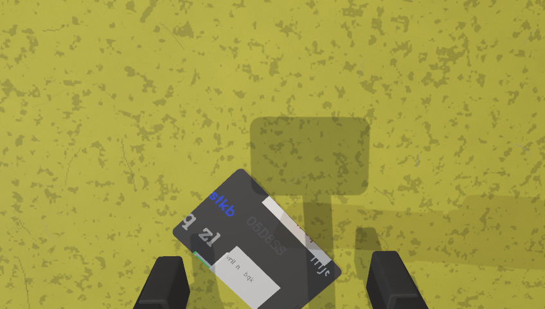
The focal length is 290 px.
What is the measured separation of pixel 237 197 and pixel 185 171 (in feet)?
0.102

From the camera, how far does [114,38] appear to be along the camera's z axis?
0.144 metres

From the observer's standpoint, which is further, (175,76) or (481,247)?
(481,247)

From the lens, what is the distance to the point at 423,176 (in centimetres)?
16.1

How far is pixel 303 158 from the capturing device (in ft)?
0.516

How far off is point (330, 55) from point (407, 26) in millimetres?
42

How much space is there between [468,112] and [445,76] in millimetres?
23

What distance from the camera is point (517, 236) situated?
16.9 centimetres

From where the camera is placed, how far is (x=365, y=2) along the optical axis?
0.476 feet

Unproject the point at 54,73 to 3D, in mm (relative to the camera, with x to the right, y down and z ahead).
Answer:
(-109, -41, 146)

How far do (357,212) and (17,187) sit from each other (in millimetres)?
184

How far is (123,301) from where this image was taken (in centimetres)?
16.8

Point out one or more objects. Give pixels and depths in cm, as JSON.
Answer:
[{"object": "card", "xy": [256, 246], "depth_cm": 16.4}]

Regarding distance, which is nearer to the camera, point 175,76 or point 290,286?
point 175,76

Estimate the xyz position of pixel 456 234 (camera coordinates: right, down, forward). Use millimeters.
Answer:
(106, 46, 168)

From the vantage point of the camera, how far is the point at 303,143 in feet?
0.512

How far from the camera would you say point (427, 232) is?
0.548ft
